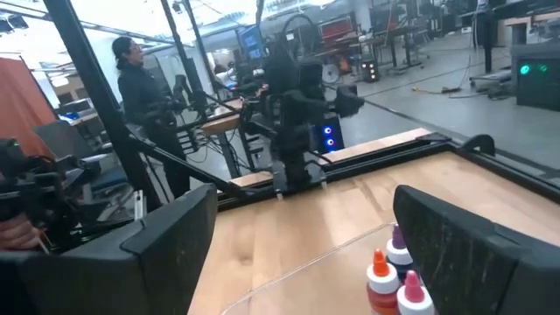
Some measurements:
> Could you work out the distance between point (106, 242) and the person at (143, 96) in cm?
225 cm
> Could you work out the distance between point (490, 46) and point (512, 95) in cm?
87 cm
> Could you work out the distance between point (555, 240) and point (435, 97) in cm?
404 cm
> Could you work out the distance between point (142, 30) and point (383, 109) in cm?
370 cm
> Can you tell how far point (106, 242) is from the camera in cm?
6 cm
> What depth would a depth sensor at the camera report for point (555, 240) in cm?
36 cm
